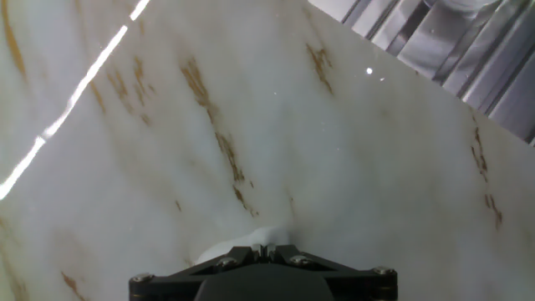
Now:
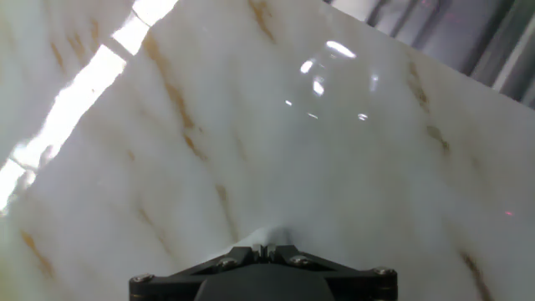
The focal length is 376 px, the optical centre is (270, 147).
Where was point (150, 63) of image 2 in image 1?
[178, 73]
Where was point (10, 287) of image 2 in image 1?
[22, 276]
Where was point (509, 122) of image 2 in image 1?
out of view
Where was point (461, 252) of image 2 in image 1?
out of view
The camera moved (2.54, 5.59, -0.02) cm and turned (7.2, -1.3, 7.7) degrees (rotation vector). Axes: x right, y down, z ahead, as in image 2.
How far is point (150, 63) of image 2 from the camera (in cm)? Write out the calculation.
Match in image 1: (178, 73)
Lens distortion: small
Corrected for the turn = (178, 73) rotated by (-7.2, 1.3, -7.7) degrees = (182, 133)
Disparity in y = 133 - 63 = 70 px
Pixels from centre = 133 - 147 = -14 px
Depth = (focal length × move down - pixels from centre × move ahead) / disparity = (376 × 5.59 - (-14) × (-0.02)) / 70 = (2101.84 - 0.28) / 70 = 2101.56 / 70 = 30.0 cm
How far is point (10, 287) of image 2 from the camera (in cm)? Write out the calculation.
Match in image 1: (22, 276)
Lens distortion: small
Corrected for the turn = (22, 276) rotated by (-7.2, 1.3, -7.7) degrees = (43, 363)
Disparity in y = 363 - 287 = 76 px
Pixels from centre = 363 - 147 = 216 px
Depth = (focal length × move down - pixels from centre × move ahead) / disparity = (376 × 5.59 - 216 × (-0.02)) / 76 = (2101.84 - (-4.32)) / 76 = 2106.16 / 76 = 27.7 cm
